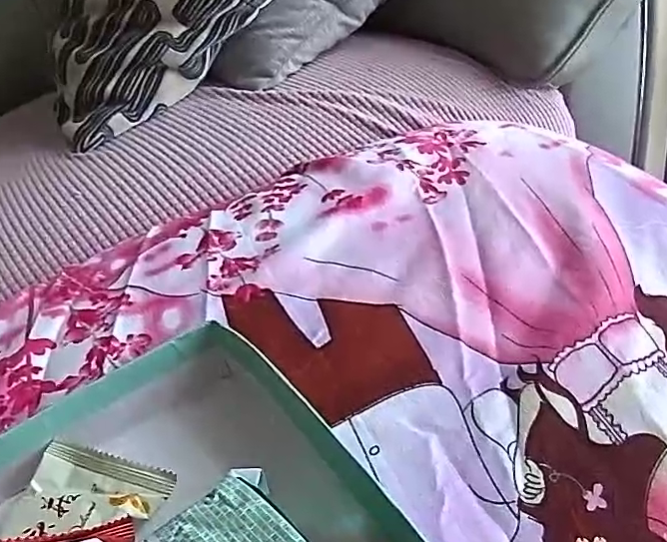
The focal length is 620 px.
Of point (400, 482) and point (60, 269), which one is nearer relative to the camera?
point (400, 482)

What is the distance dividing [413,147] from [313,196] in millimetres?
90

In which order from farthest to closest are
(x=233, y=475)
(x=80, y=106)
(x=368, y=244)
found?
(x=80, y=106) > (x=368, y=244) > (x=233, y=475)

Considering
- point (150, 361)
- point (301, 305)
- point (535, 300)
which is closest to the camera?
point (150, 361)

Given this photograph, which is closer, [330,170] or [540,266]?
[540,266]

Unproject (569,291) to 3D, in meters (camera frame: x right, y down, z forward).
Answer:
(0.115, 0.004, 0.287)

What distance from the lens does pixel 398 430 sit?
23.6cm

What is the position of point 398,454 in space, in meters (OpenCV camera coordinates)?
(0.026, 0.068, 0.226)

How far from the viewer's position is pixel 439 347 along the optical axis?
0.271 meters

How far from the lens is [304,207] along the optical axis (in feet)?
1.272

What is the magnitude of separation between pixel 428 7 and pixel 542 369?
1.598ft

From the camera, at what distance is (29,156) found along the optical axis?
541 mm

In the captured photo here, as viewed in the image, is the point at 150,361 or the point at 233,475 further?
the point at 150,361

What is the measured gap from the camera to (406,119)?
0.522 meters

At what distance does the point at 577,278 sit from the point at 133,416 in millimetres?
223

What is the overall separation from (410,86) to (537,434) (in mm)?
403

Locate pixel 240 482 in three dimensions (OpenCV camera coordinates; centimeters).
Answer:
(-3.0, 7.0, 19.2)

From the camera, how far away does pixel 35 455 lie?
0.233 m

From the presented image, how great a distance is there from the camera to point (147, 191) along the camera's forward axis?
0.445 m

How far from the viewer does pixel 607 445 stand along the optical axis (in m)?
0.212

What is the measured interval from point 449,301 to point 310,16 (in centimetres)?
37.8

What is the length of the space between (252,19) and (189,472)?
443mm

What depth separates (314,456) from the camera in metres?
0.215
